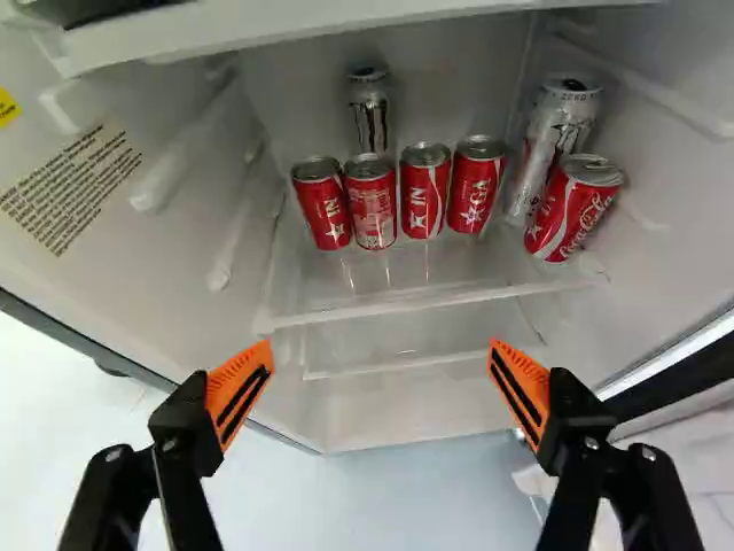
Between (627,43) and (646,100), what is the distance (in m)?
0.057

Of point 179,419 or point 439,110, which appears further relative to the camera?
point 439,110

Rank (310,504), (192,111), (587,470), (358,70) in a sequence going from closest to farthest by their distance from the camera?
(587,470) < (192,111) < (358,70) < (310,504)

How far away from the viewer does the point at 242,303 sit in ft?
0.937

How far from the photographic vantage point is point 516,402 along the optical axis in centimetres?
14.3

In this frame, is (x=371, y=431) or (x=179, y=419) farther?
(x=371, y=431)

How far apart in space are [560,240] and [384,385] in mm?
473

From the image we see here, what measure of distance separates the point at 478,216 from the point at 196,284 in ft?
1.012

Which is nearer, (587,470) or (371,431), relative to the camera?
(587,470)

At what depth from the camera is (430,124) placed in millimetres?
413

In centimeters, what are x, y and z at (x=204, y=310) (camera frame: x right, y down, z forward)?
(-14.4, 1.9, 22.6)

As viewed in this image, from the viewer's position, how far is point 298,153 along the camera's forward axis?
1.406 ft

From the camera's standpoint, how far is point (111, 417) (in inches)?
23.97

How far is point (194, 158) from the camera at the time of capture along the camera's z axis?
23.2 cm

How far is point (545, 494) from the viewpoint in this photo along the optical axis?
1.511 ft

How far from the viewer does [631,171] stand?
0.256 m

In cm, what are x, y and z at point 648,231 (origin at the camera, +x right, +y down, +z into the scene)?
(25.2, -5.2, 25.0)

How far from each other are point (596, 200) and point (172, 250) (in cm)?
36.2

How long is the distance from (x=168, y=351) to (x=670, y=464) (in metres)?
0.264

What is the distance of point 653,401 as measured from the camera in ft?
0.893

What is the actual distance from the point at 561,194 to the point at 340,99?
1.017 ft

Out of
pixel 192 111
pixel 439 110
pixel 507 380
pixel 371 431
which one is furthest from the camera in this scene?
pixel 371 431

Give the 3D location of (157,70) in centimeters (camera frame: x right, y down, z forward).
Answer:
(-16.5, -16.2, 19.8)
